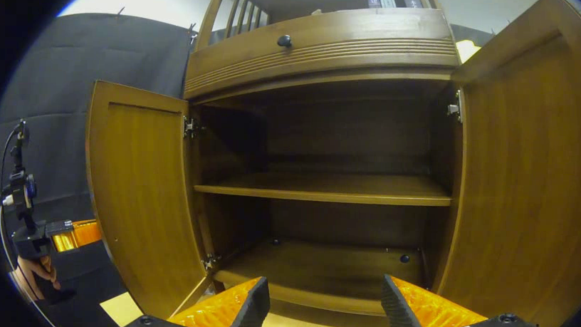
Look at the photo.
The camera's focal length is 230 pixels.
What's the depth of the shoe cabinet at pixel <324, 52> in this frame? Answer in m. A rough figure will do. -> 0.33 metres
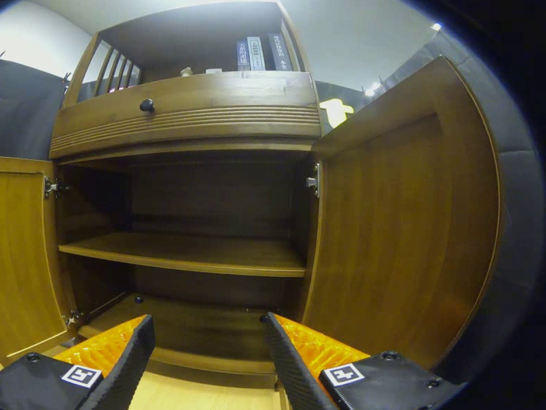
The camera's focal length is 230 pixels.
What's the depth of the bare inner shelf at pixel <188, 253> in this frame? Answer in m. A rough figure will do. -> 0.40 metres
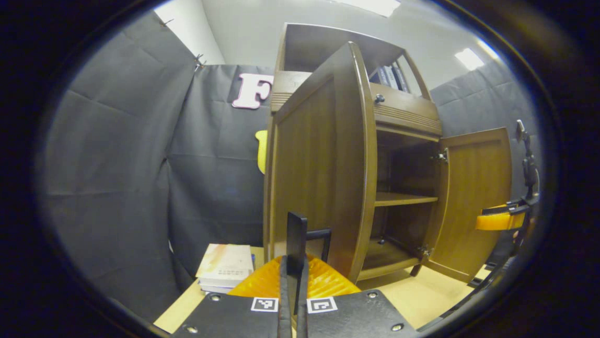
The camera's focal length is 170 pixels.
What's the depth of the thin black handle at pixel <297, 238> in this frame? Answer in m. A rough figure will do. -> 0.12 metres
